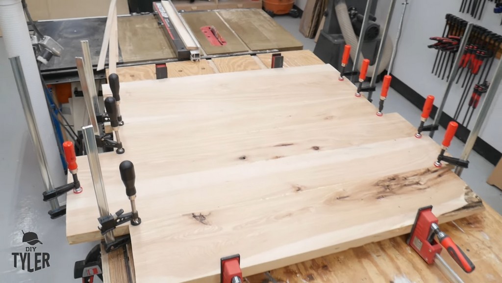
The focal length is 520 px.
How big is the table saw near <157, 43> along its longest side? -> 148 cm
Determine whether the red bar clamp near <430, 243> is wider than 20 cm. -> no
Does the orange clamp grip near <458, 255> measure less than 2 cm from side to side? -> no
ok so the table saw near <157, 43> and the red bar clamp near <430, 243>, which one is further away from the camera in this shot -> the table saw
